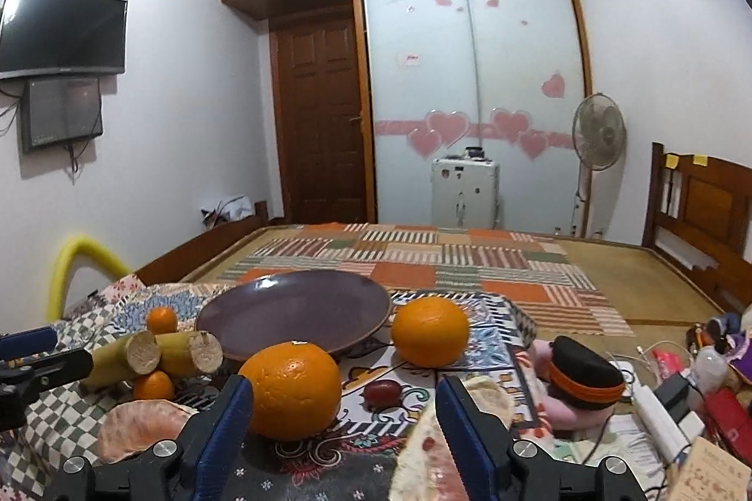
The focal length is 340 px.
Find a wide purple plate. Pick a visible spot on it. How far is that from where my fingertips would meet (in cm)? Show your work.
Where the fingertips would meet: at (345, 393), depth ~ 12.9 cm
Wide purple plate: at (332, 311), depth ~ 34.3 cm
Forward = object depth - fingertip depth = 34.3 - 12.9 = 21.4 cm
Right of the fingertips ~ -1.2 cm
Down from the fingertips ~ -2.6 cm
Total distance = sqrt(forward**2 + right**2 + down**2) = sqrt(21.4**2 + (-1.2)**2 + (-2.6)**2) = 21.6 cm
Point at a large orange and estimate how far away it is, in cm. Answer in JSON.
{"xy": [293, 377], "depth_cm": 17.9}
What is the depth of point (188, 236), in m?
1.858
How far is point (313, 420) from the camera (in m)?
0.177
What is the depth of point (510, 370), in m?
0.244
